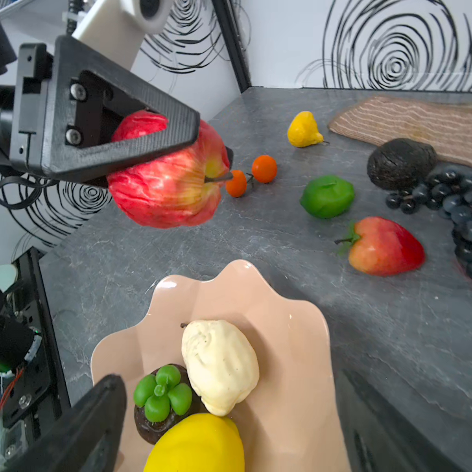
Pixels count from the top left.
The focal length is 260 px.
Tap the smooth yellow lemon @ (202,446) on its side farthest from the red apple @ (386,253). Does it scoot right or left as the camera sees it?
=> Right.
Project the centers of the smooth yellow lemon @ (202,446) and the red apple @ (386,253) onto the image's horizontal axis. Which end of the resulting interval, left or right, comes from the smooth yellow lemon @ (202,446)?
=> Left.
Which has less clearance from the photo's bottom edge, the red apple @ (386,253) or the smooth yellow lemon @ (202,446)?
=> The smooth yellow lemon.
